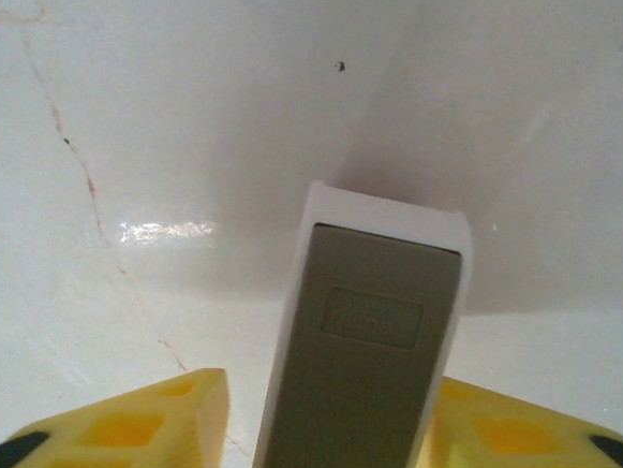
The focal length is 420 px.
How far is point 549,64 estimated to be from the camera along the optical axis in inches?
2.95

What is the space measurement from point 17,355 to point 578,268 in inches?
6.15

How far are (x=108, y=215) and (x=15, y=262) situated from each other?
0.033 metres

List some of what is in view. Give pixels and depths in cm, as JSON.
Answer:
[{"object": "grey bar", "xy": [371, 304], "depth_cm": 7.0}]

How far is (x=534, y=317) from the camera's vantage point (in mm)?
103

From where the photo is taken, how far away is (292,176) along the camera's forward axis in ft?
0.295

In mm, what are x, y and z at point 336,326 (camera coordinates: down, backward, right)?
(16, -71, 4)

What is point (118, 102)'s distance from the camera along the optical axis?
0.085m

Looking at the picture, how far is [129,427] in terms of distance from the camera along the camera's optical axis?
0.071 metres

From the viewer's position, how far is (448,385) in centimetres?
8.1

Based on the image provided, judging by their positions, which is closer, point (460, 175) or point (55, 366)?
point (460, 175)

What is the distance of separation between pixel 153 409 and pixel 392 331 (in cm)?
4.3

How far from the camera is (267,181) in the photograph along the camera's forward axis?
9.1cm

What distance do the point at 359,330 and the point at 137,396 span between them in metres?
0.042

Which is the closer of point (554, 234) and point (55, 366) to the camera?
point (554, 234)

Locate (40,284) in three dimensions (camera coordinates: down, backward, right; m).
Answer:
(0.014, -0.111, -0.072)

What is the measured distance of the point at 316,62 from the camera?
0.078m

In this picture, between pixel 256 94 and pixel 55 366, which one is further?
pixel 55 366
